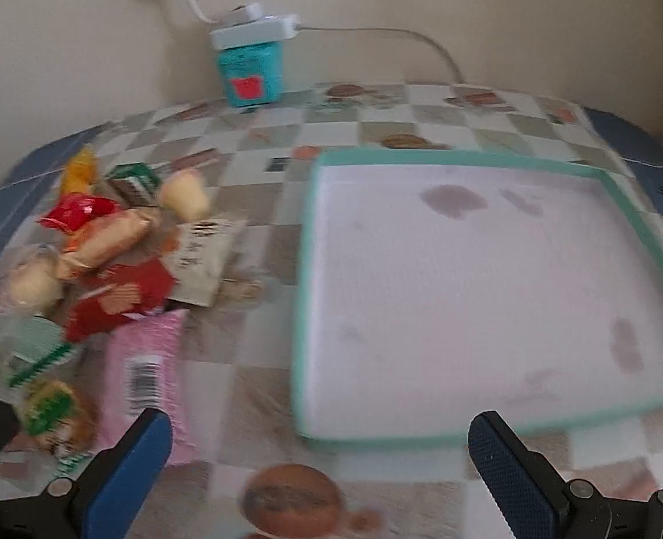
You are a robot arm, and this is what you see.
<question>How far does the camera sit from point column 239, row 282? Use centimeters.</question>
<answer>24.8 centimetres</answer>
<question>Is point column 421, row 126 nearer the camera than point column 454, row 416 is?</question>
<answer>Nope</answer>
<question>From where this photo was taken, how far away is point column 273, row 511? Use centimeters.</question>
<answer>14.6 centimetres</answer>
<question>What's the range from the camera to point column 258, row 394? Use centimeters.</question>
<answer>19.1 centimetres</answer>
<question>Point column 390, row 113 vs point column 590, row 375, which is nearer the lens?</question>
<answer>Point column 590, row 375</answer>
